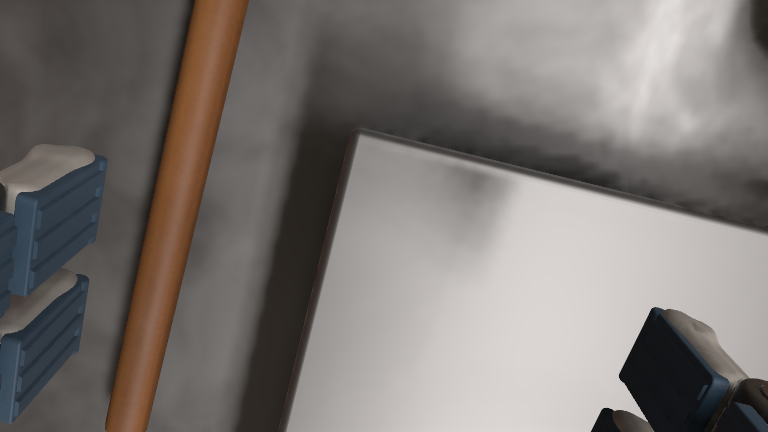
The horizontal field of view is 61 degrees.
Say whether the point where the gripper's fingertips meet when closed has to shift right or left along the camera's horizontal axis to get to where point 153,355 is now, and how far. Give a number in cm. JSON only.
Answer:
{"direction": "left", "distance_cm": 8.9}

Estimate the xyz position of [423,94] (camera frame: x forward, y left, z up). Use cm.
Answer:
(24.7, -1.5, 4.6)

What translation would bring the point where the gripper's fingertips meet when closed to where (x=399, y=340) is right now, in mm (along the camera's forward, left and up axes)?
(79, -10, -18)

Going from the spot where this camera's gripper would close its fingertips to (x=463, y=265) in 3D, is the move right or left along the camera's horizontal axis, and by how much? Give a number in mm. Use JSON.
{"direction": "right", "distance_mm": 31}

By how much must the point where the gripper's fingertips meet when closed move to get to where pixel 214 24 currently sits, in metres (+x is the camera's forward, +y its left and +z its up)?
(0.074, 0.052, 0.090)

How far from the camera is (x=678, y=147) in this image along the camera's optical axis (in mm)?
254

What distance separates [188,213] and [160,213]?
10 millimetres

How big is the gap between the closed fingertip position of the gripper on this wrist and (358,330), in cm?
7.9

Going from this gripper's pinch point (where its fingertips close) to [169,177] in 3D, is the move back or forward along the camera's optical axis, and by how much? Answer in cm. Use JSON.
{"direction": "forward", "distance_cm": 9.2}

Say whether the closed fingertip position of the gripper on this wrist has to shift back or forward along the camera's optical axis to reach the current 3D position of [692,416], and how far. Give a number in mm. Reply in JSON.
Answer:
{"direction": "back", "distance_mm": 25}

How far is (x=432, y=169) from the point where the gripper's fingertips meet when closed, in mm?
73

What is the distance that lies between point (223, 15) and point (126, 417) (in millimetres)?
171

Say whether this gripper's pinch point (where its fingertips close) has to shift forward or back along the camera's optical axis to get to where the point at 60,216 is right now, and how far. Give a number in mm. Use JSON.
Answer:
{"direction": "back", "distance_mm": 29}

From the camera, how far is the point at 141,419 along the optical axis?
0.28 m

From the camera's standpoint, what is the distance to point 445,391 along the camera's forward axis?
0.771 feet

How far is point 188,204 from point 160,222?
0.041 ft

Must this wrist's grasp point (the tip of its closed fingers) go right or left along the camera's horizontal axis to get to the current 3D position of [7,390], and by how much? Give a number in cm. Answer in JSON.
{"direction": "left", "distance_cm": 6.4}

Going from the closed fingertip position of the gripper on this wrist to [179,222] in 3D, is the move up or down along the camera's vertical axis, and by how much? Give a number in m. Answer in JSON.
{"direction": "up", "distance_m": 0.022}

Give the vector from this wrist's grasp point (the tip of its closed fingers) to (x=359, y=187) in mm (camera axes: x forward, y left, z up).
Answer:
(60, 3, 34)

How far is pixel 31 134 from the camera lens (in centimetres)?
25.1
